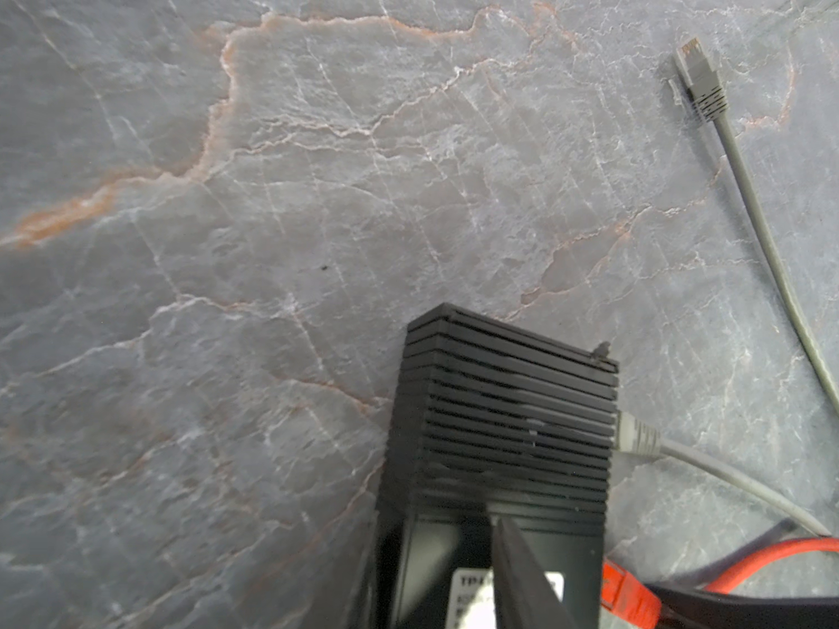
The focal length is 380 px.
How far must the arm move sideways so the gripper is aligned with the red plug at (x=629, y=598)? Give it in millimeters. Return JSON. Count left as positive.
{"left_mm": -68}
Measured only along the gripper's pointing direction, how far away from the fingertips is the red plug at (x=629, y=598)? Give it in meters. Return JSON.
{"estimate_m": 0.014}
